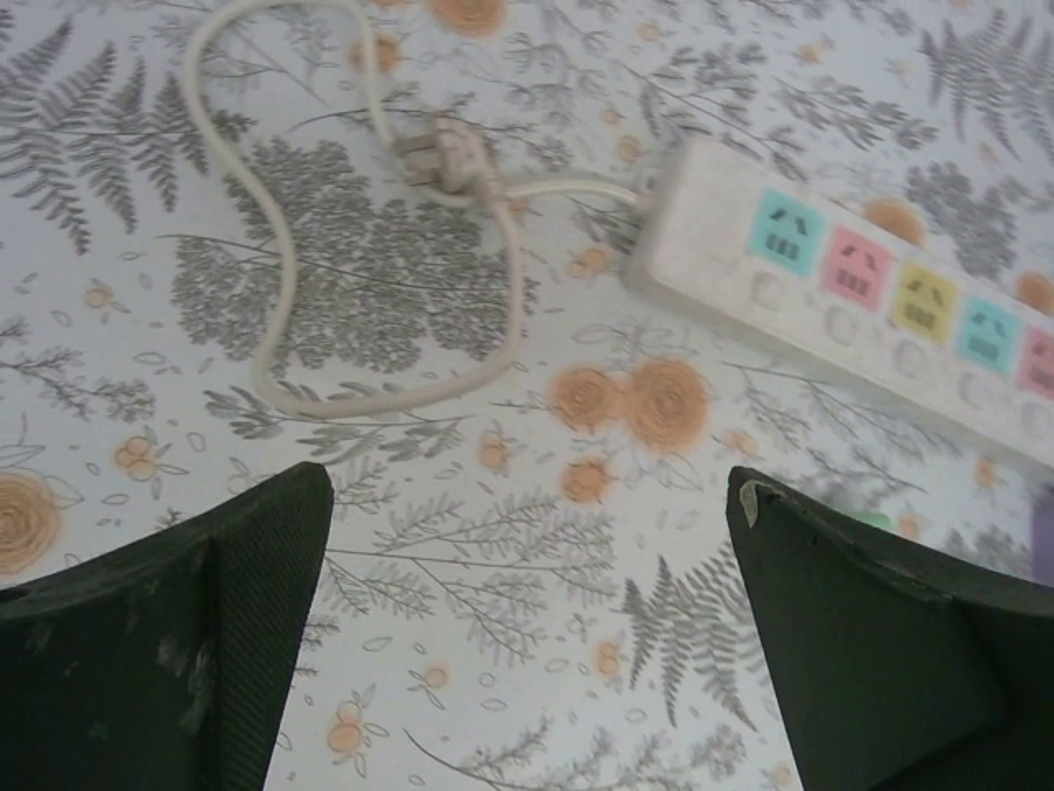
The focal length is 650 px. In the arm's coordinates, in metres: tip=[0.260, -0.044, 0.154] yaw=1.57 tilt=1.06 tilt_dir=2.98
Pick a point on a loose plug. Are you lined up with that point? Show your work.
Loose plug: pixel (445, 157)
Spot straight below the gripper: (442, 491)
Error right in the image ≈ -0.007 m
Error up in the image ≈ 0.139 m
Image right, in the arm's axes = (cos(yaw), sin(yaw)) = (cos(1.57), sin(1.57)) = (0.001, 1.000)
Image up, in the arm's axes = (-sin(yaw), cos(yaw)) = (-1.000, 0.001)
Move = error right · image right + error up · image up = -0.007 · (0.001, 1.000) + 0.139 · (-1.000, 0.001) = (-0.139, -0.007) m
Goal = tip + move = (0.260, -0.044) + (-0.139, -0.007) = (0.121, -0.051) m
Distance to move = √((-0.139)² + (-0.007)²) = 0.139 m
Lined up (within 0.02 m)? 0.139 ≥ 0.02, so no
